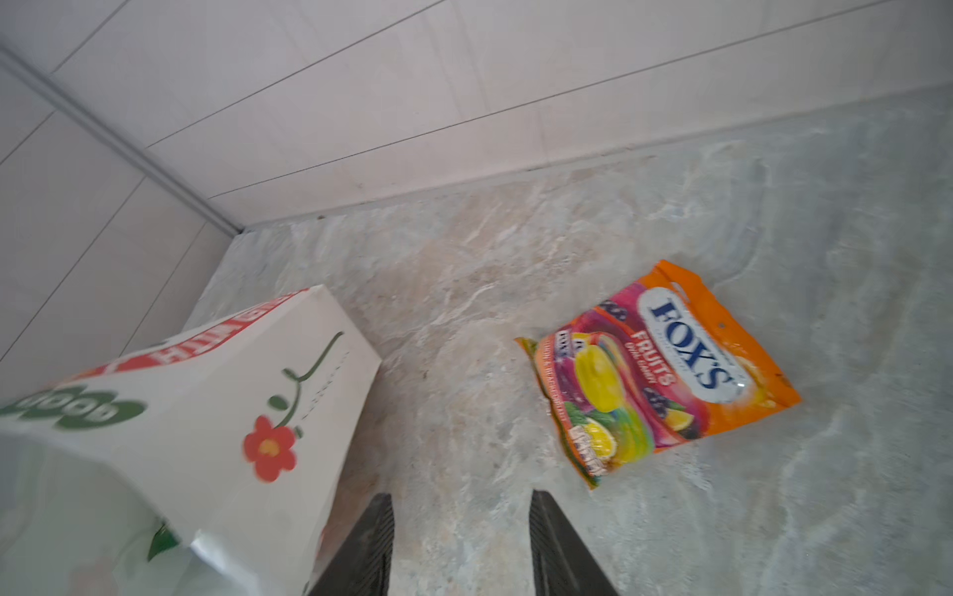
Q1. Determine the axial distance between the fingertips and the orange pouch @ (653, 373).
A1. About 15.7 cm, forward only.

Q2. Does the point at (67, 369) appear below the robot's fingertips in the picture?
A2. No.

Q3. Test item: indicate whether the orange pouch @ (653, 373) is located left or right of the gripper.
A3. I'd say right.

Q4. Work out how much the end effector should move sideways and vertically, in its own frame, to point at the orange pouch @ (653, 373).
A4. Move 15.8 cm right and 6.8 cm down.

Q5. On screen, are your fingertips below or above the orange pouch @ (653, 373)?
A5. The fingertips appear below the orange pouch @ (653, 373) in the shot.

